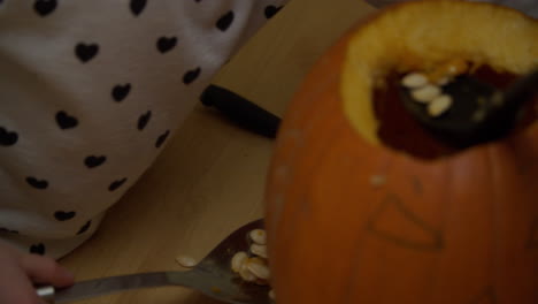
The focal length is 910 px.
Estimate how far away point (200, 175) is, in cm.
83.7
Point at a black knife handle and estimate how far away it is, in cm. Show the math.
Location: (241, 111)
Endpoints: (204, 91), (277, 130)
Apparent size = sqrt((277 - 204)^2 + (130 - 91)^2) = 83 px
Physical size: about 8.0 cm
Distance from the camera = focal length * physical size / apparent size = 910 * 8.0 / 83 = 87.7 cm
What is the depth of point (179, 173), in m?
0.84
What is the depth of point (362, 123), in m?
0.57
